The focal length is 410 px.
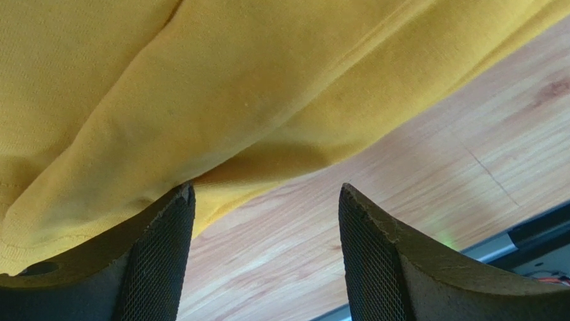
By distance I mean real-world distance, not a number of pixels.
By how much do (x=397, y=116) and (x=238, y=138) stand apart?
5.3cm

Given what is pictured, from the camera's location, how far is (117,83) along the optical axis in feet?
0.368

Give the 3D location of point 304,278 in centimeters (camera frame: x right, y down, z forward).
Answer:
(1.2, 7.4, 26.5)

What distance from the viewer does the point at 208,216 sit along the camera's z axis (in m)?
0.173

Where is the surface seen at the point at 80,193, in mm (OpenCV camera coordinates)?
(-66, 11, 129)

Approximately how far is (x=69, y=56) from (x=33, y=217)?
0.060m

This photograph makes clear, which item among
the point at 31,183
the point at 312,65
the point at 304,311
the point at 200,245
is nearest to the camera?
the point at 312,65

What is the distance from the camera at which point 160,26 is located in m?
0.104

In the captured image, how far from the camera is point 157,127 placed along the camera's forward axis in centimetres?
12.0

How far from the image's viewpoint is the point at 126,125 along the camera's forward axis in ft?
0.384

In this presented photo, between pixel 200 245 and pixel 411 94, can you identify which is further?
pixel 200 245

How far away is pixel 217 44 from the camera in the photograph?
0.347 feet

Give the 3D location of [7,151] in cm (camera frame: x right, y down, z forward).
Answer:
(-8.6, -0.3, 12.4)

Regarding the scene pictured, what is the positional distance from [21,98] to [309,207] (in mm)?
126

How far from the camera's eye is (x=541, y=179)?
8.64 inches

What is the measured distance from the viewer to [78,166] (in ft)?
0.404

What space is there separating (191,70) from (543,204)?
0.748 ft

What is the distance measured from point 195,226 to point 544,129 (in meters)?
0.156

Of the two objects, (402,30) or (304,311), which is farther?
(304,311)

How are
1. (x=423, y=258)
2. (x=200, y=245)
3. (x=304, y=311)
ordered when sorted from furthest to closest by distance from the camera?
(x=304, y=311) > (x=200, y=245) > (x=423, y=258)

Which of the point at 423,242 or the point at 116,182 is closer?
the point at 423,242

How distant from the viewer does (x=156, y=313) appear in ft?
0.324
